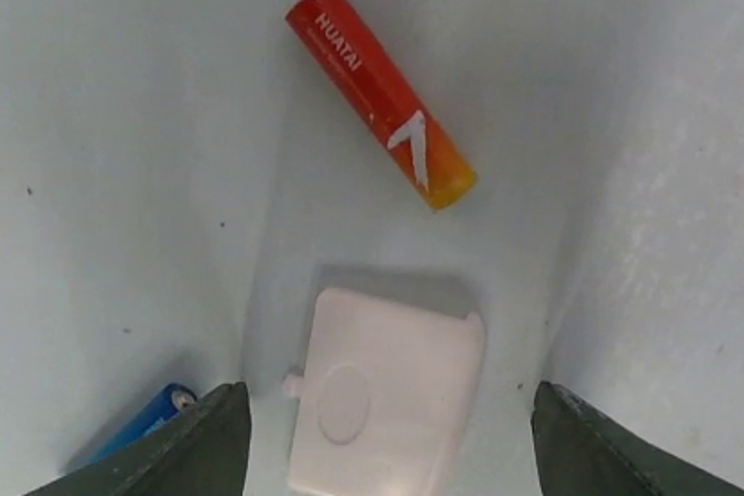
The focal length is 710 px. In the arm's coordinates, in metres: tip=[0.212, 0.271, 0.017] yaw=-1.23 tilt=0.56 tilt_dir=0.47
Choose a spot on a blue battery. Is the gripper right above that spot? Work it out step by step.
Blue battery: pixel (160, 402)
Going straight down, the gripper lands at: (391, 395)
Error right in the image ≈ -0.050 m
Error up in the image ≈ -0.003 m
Image right, in the arm's axes = (cos(yaw), sin(yaw)) = (cos(-1.23), sin(-1.23)) = (0.334, -0.942)
Image up, in the arm's axes = (-sin(yaw), cos(yaw)) = (0.942, 0.334)
Move = error right * image right + error up * image up = -0.050 * (0.334, -0.942) + (-0.003) * (0.942, 0.334) = (-0.020, 0.046) m
Goal = tip + move = (0.212, 0.271) + (-0.020, 0.046) = (0.192, 0.317) m
Distance to move = sqrt((-0.020)^2 + 0.046^2) = 0.050 m
Lined up (within 0.02 m)? 0.050 >= 0.02, so no
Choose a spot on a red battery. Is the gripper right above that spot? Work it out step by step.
Red battery: pixel (328, 26)
Going straight down, the gripper lands at: (391, 395)
Error right in the image ≈ -0.008 m
Error up in the image ≈ 0.073 m
Image right, in the arm's axes = (cos(yaw), sin(yaw)) = (cos(-1.23), sin(-1.23)) = (0.334, -0.942)
Image up, in the arm's axes = (-sin(yaw), cos(yaw)) = (0.942, 0.334)
Move = error right * image right + error up * image up = -0.008 * (0.334, -0.942) + 0.073 * (0.942, 0.334) = (0.066, 0.032) m
Goal = tip + move = (0.212, 0.271) + (0.066, 0.032) = (0.278, 0.303) m
Distance to move = sqrt(0.066^2 + 0.032^2) = 0.073 m
Lined up (within 0.02 m)? 0.073 >= 0.02, so no
